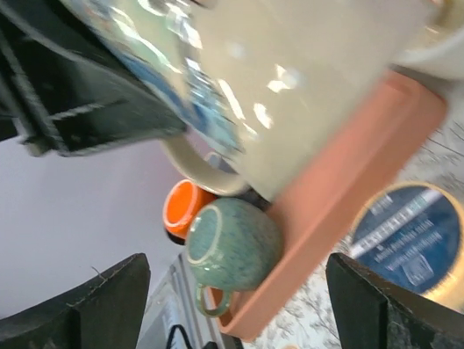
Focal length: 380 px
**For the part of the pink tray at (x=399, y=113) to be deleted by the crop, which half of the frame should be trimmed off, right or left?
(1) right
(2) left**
(1) right

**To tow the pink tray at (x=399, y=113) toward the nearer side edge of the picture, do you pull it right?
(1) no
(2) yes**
(2) yes

